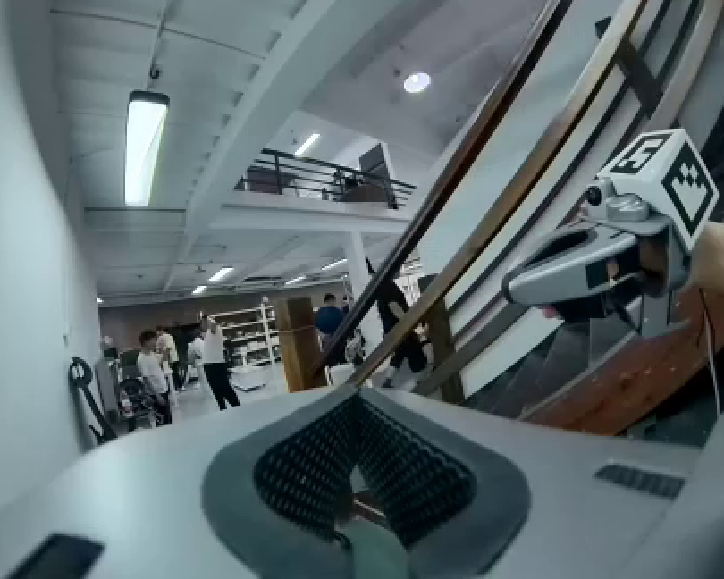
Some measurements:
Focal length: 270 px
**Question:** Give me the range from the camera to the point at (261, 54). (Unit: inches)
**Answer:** 43.3 inches.

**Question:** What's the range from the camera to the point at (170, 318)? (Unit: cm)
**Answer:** 574.6 centimetres.

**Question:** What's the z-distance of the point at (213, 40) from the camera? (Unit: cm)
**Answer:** 90.7 centimetres.

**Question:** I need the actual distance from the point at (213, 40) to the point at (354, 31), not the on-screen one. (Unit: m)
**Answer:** 0.726 metres.

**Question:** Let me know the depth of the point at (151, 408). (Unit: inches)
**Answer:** 94.3 inches.

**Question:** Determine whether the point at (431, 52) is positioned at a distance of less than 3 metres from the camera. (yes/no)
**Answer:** No.

